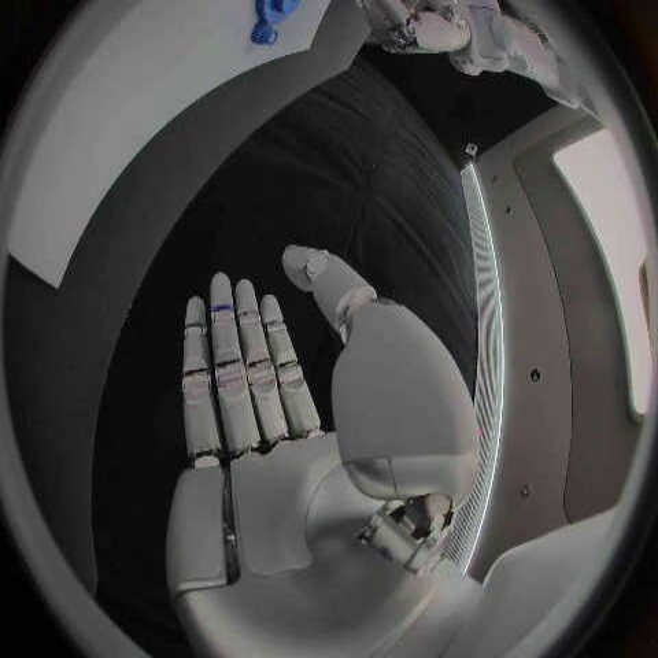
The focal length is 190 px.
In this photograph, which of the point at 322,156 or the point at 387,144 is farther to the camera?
the point at 387,144

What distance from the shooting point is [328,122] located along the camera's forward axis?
81.2cm

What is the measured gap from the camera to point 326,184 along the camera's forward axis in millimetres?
727

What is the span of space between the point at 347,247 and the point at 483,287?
66.97 inches

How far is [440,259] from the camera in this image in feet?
3.819

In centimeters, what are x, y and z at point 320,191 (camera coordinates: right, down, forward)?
(-1.3, -45.2, 68.7)

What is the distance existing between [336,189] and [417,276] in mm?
597

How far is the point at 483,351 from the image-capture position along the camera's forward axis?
1287 mm

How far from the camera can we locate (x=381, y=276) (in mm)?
832

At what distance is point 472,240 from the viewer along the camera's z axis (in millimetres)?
1702

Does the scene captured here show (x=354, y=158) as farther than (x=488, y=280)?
No

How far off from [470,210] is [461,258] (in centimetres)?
111.4

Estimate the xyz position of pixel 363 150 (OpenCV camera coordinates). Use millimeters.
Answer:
(251, -880, 929)

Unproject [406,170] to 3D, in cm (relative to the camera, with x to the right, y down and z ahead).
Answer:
(64.0, -97.0, 114.8)

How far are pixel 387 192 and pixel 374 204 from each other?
18.1 cm

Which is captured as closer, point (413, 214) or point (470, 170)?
point (413, 214)

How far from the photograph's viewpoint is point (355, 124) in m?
0.943

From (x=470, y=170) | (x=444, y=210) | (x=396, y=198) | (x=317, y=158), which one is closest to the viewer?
(x=317, y=158)

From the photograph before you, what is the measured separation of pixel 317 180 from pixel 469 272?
165.2cm

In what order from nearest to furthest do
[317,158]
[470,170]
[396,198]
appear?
[317,158] < [396,198] < [470,170]

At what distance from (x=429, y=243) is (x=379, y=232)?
1.748 ft

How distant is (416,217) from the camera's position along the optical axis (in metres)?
1.083

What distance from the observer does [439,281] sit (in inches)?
43.46
